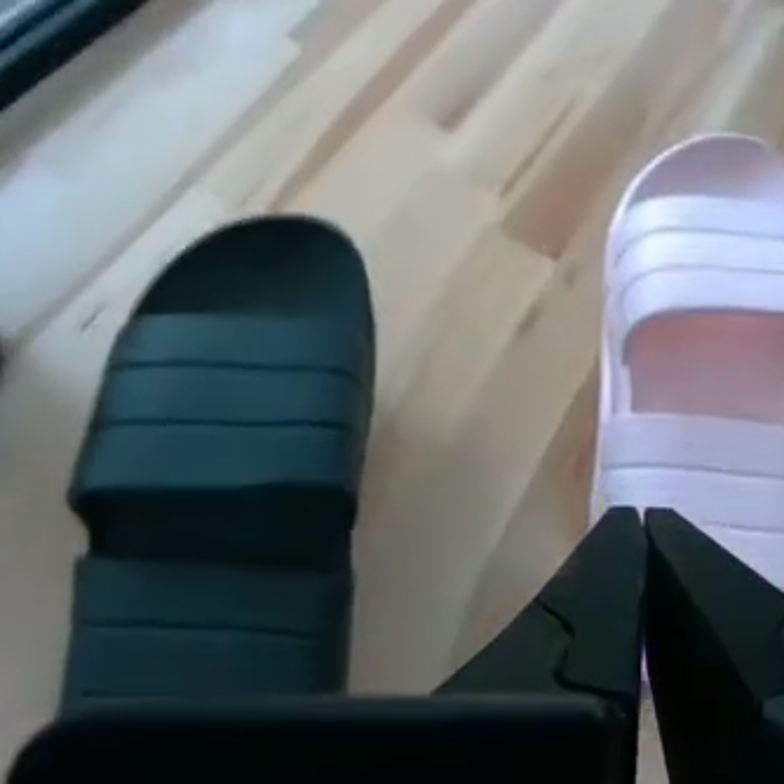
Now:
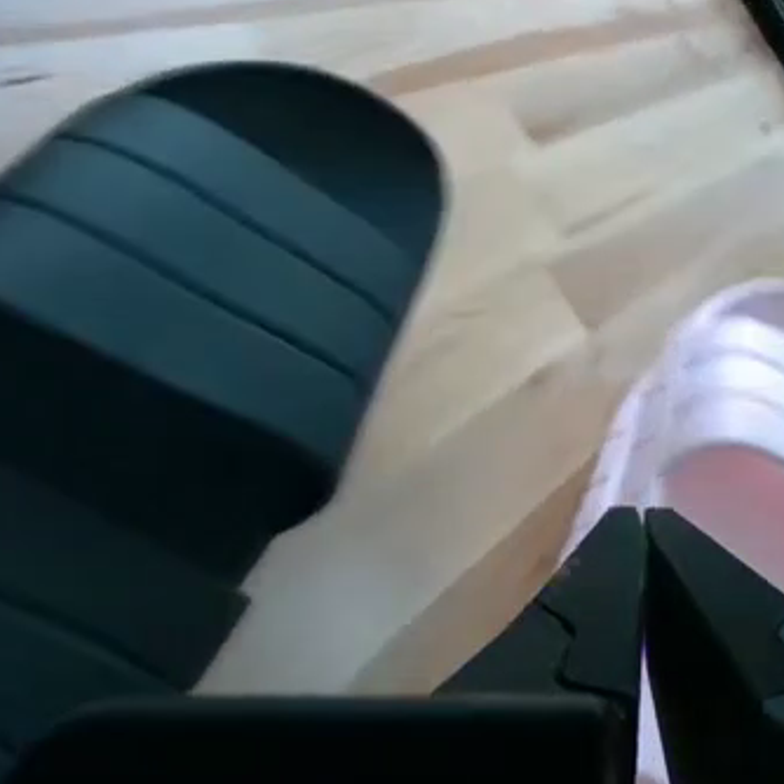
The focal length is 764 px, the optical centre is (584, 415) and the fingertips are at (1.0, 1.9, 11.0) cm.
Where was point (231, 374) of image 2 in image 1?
[265, 463]
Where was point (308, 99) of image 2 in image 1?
[243, 247]
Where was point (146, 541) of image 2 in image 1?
[275, 569]
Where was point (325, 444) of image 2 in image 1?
[339, 476]
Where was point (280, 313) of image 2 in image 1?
[279, 412]
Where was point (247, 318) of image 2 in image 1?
[262, 424]
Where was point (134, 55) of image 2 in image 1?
[145, 255]
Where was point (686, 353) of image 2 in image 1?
[613, 251]
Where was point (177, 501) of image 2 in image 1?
[277, 542]
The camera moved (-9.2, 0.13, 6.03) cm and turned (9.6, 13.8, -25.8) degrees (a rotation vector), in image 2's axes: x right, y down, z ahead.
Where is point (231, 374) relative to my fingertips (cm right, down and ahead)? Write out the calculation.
In image 1: (265, 463)
Lens distortion: small
With the camera's turn undone = (265, 463) rotated by (-9.6, -13.8, 25.8) degrees = (4, 393)
Shift in x = 4 − 231 = -227 px
Pixels from centre = 4 − 584 = -580 px
Depth = (focal length × move right − pixels from centre × move ahead) / shift = (764 × (-9.2) − (-580) × 6.03) / (-227) = (-7028.8 − (-3497.4)) / (-227) = -3531.4 / (-227) = 15.6 cm
Right of the camera = (x − centre x) × depth / focal length = (231 − 584) × 15.6 / 764 = -7.2 cm
Down from the camera = (y − centre y) × depth / focal length = (374 − 415) × 15.6 / 764 = -0.8 cm
Offset = (right, down, depth) − fingertips = (-7.2, -0.8, 15.6) − (1.0, 1.9, 11.0) = (-8.2, -2.7, 4.6) cm
If I closed now, would that point be between the fingertips? no
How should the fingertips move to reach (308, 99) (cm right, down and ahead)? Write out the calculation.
In image 1: (243, 247)
Lens distortion: small
With the camera's turn undone = (243, 247) rotated by (-9.6, -13.8, 25.8) degrees = (114, 175)
Shift in x = 114 − 308 = -194 px
Pixels from centre = 114 − 584 = -470 px
Depth = (focal length × move right − pixels from centre × move ahead) / shift = (764 × (-9.2) − (-470) × 6.03) / (-194) = (-7028.8 − (-2834.1)) / (-194) = -4194.7 / (-194) = 21.6 cm
Right of the camera = (x − centre x) × depth / focal length = (308 − 584) × 21.6 / 764 = -7.8 cm
Down from the camera = (y − centre y) × depth / focal length = (99 − 415) × 21.6 / 764 = -8.9 cm
Offset = (right, down, depth) − fingertips = (-7.8, -8.9, 21.6) − (1.0, 1.9, 11.0) = (-8.8, -10.8, 10.6) cm
If I closed now, would that point be between the fingertips? no
